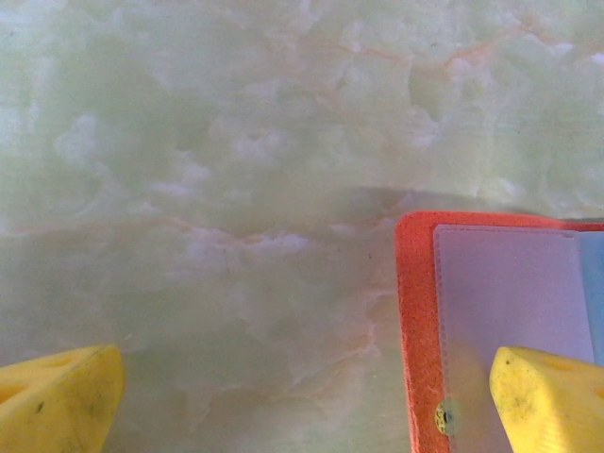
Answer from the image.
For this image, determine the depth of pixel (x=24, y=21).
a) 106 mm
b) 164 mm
a) 106 mm
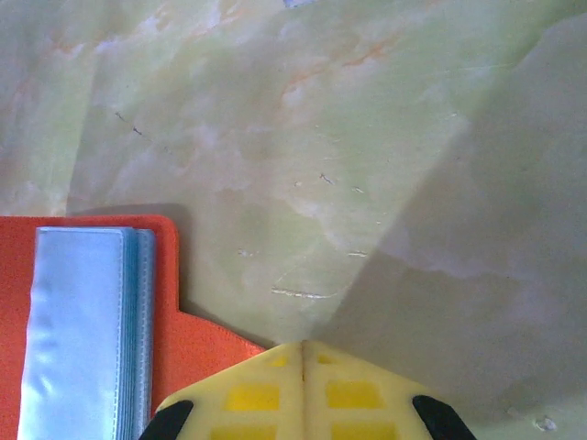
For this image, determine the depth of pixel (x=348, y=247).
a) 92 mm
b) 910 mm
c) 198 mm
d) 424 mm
a) 92 mm
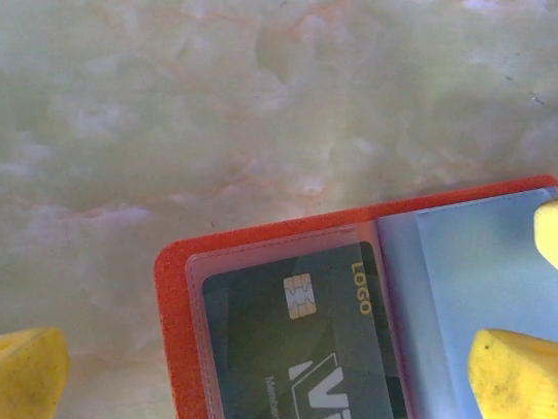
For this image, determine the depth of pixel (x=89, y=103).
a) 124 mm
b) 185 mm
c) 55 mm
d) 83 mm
a) 124 mm
